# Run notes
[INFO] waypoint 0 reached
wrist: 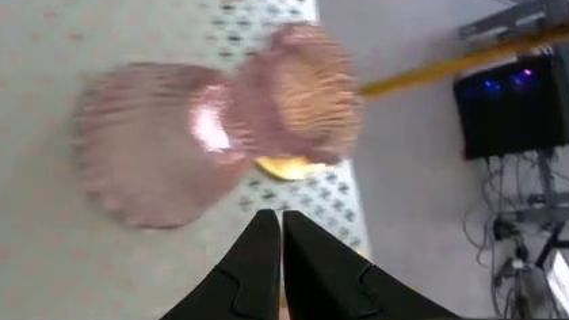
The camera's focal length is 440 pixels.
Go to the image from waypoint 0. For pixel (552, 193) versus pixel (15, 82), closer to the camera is pixel (15, 82).
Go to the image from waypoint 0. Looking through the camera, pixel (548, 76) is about 2.28 m away.
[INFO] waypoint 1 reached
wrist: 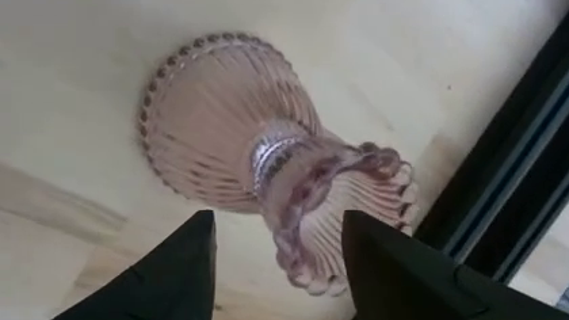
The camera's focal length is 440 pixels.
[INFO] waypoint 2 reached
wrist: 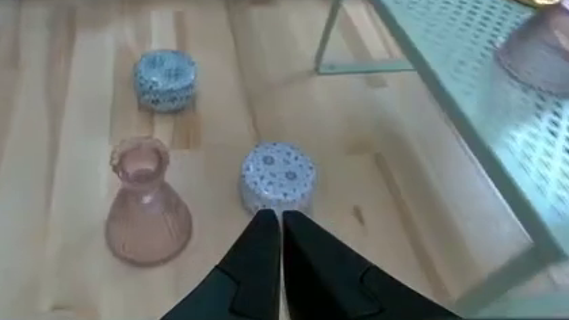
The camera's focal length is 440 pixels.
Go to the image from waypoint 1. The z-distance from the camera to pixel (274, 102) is 0.16 m.
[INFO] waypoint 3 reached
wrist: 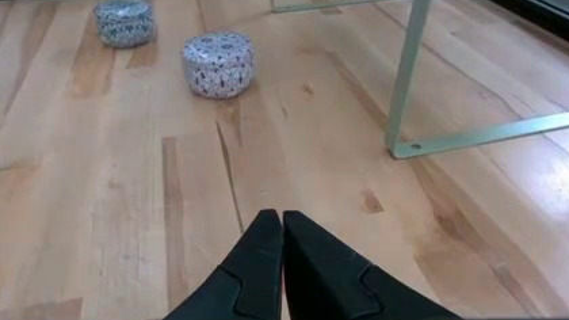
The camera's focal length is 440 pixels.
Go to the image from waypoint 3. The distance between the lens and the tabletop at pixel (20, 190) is 0.29 m.
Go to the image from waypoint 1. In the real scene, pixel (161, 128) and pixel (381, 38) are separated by 0.11 m, point to point.
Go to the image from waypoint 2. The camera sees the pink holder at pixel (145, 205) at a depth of 0.32 m.
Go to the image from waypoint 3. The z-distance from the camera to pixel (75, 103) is 0.37 m.
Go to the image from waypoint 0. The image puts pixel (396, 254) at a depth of 1.99 m.
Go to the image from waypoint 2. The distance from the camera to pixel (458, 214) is 0.42 m.
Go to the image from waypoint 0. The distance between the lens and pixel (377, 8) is 2.10 m.
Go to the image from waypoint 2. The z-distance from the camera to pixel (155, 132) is 0.42 m.
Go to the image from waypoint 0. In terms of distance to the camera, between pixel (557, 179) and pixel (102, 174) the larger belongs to pixel (557, 179).
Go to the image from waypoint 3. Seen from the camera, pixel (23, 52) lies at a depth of 0.46 m.
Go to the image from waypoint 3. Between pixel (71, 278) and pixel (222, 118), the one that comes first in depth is pixel (71, 278).
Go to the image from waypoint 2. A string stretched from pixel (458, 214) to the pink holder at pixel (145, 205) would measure 0.28 m.
